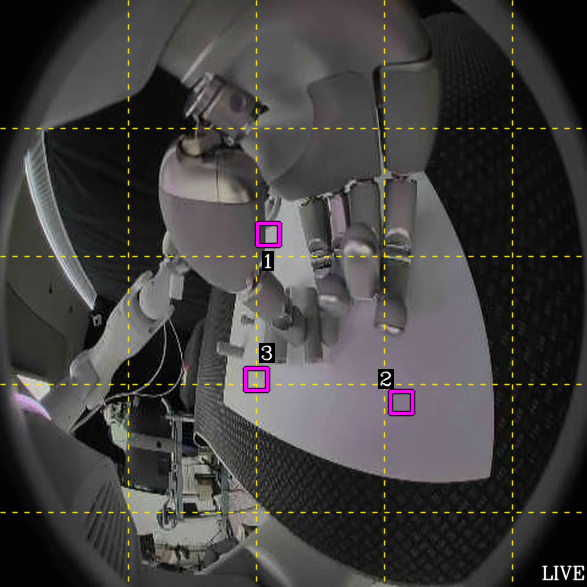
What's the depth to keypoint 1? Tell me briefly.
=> That's 0.309 metres.
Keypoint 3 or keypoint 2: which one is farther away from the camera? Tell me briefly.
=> Probably keypoint 3.
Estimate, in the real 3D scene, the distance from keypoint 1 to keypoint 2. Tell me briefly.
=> About 0.298 metres apart.
